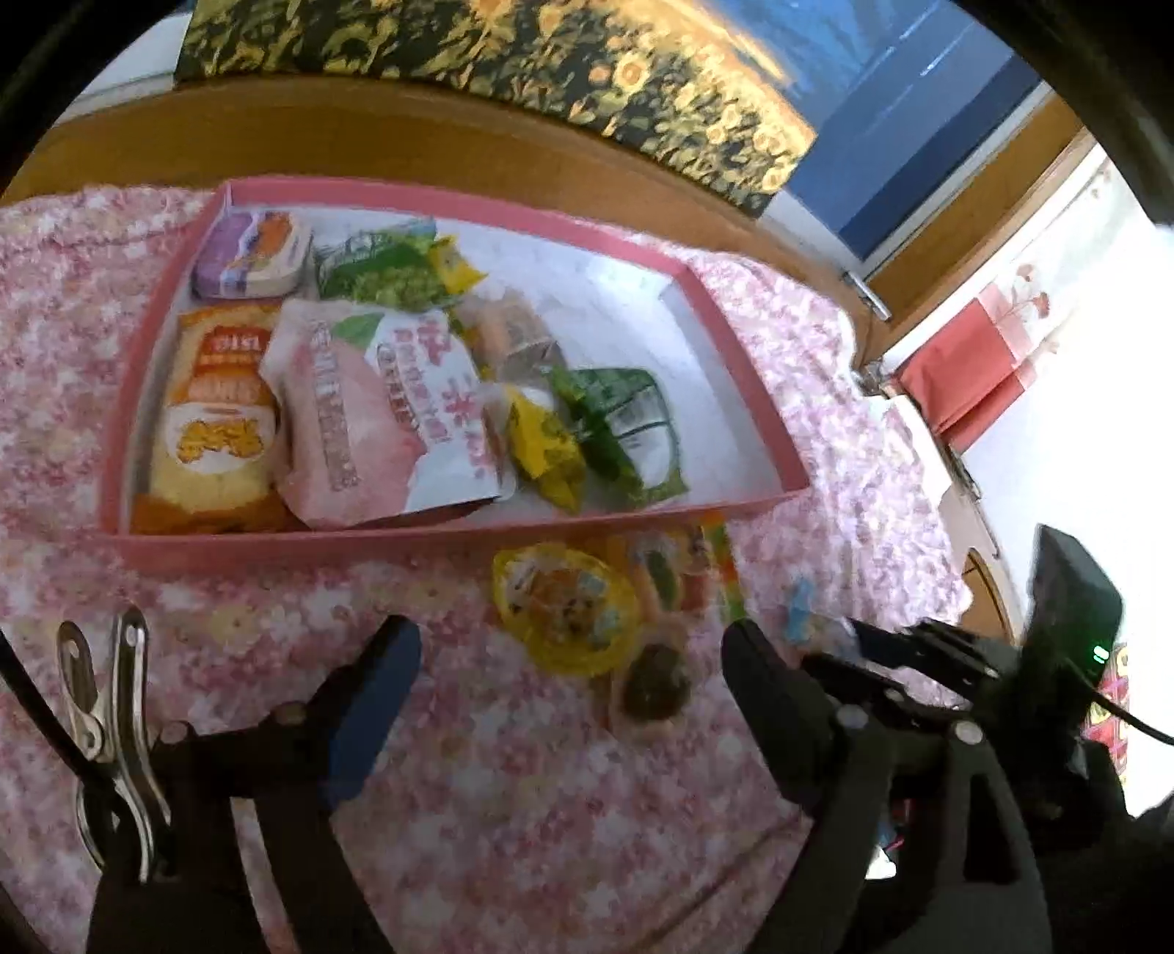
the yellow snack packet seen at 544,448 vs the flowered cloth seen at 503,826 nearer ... The flowered cloth.
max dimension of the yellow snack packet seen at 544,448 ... 4.1 cm.
